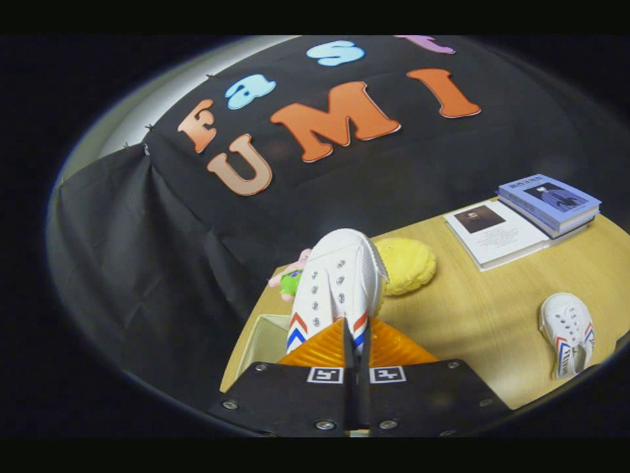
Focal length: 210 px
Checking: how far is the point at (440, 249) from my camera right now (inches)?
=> The depth is 19.1 inches.
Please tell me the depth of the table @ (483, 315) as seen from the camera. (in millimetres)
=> It's 261 millimetres away.
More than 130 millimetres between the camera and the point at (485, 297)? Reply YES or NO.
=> YES
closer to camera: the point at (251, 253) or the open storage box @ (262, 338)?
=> The open storage box @ (262, 338) is nearer.
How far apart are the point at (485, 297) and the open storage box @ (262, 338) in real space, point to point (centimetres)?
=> They're about 42.1 centimetres apart.
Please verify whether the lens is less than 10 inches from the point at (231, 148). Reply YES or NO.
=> NO
